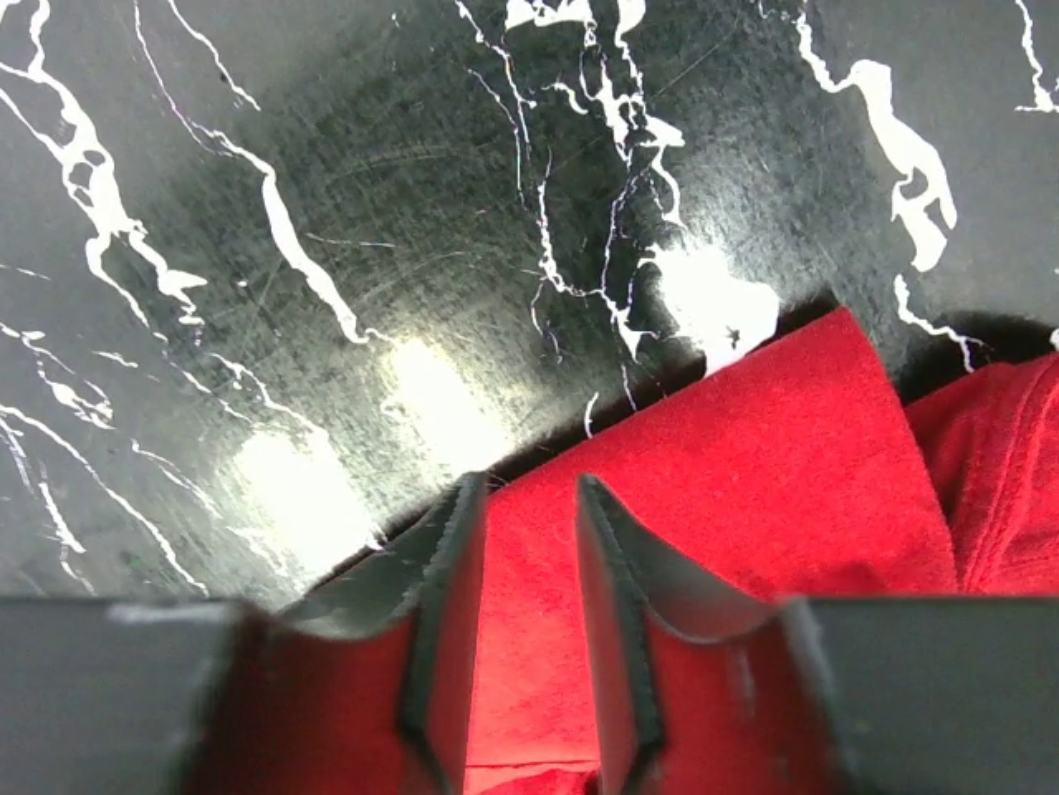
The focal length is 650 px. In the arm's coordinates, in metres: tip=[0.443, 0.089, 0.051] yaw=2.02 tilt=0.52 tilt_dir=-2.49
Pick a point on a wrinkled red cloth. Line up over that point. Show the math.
Wrinkled red cloth: at (785, 471)
Where the gripper would land: (546, 423)
Gap right in the picture ≈ 0.062 m
Gap up in the picture ≈ -0.002 m
Picture right, in the arm's axes = (cos(yaw), sin(yaw)) = (cos(2.02), sin(2.02)) = (-0.434, 0.901)
Picture up, in the arm's axes = (-sin(yaw), cos(yaw)) = (-0.901, -0.434)
Move = gap right · picture right + gap up · picture up = 0.062 · (-0.434, 0.901) + (-0.002) · (-0.901, -0.434) = (-0.025, 0.057) m
Target = tip + move = (0.443, 0.089) + (-0.025, 0.057) = (0.418, 0.146) m
Length of the move = √((-0.025)² + 0.057²) = 0.062 m
Lined up to begin with (within 0.02 m)? 0.062 ≥ 0.02, so no
